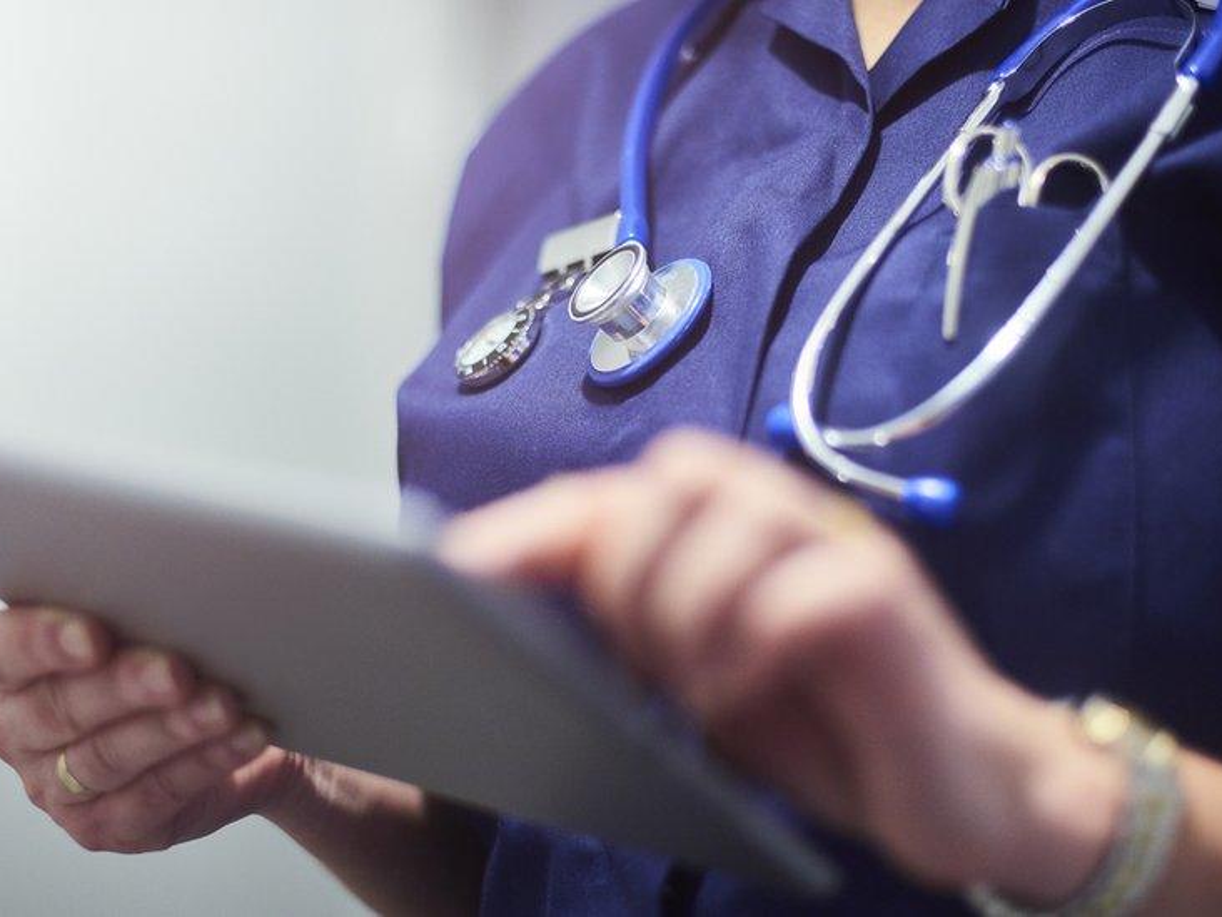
(1) Is the tablet at (x=316, y=625) nearer the camera than the stethoscope ear tube at (x=992, y=354), or is it the reverse?
Solution: The tablet is nearer.
(2) Can you see whether the stethoscope chest piece at (x=638, y=311) or pixel (x=1124, y=540) is farther from the camera?
Solution: Farther: the stethoscope chest piece at (x=638, y=311)
(3) distance camera pixel (x=999, y=229)
No need to be exact.
Solution: I'd say 29 centimetres.
(4) How much distance separates the camera from pixel (x=1097, y=279)? No need to be exact.
Solution: Maybe 29 centimetres.
(5) camera to pixel (x=925, y=251) distance pls
No need to be exact.
Solution: It's about 31 centimetres away.
